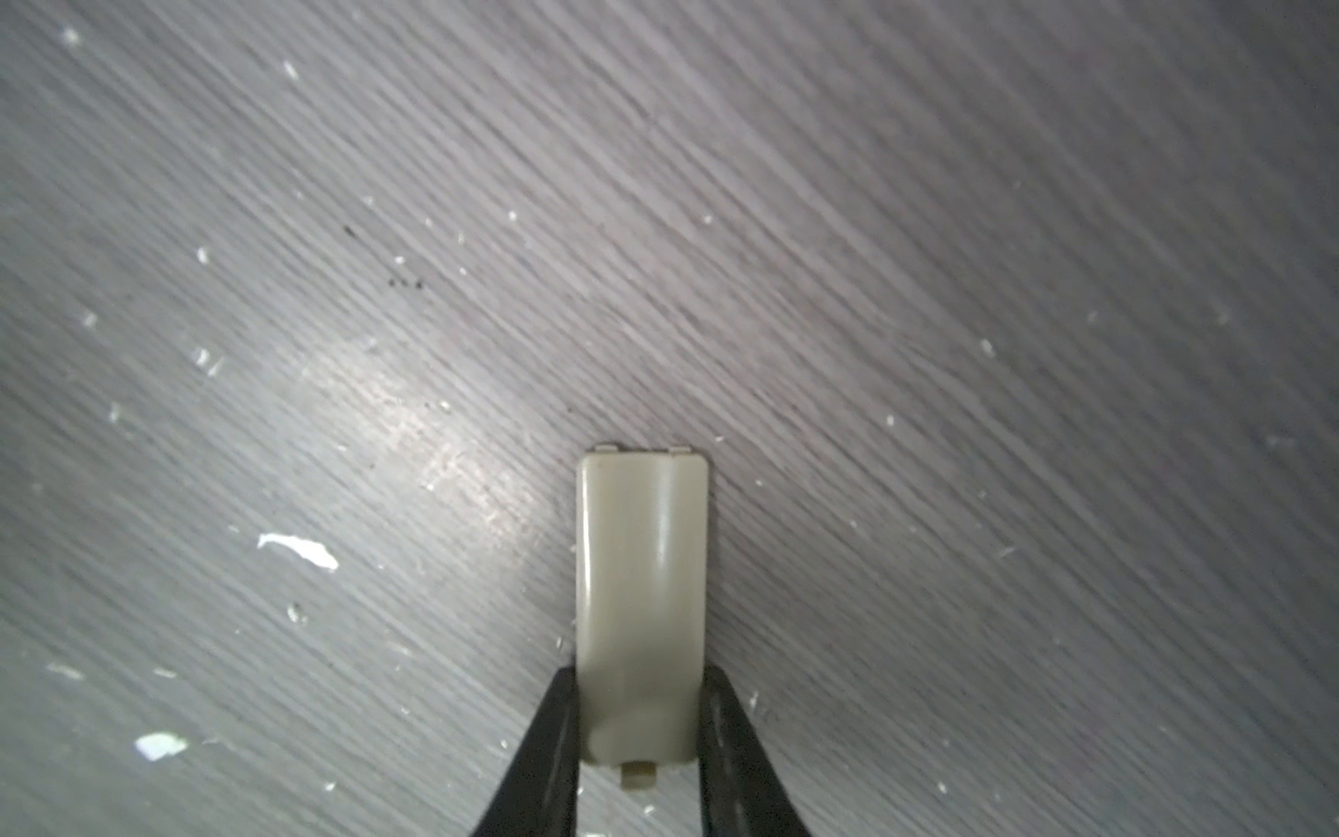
the beige battery cover @ <639, 489>, width
I need it in millimeters.
=> 23
How long is the beige battery cover @ <639, 489> please in millimeters?
=> 60
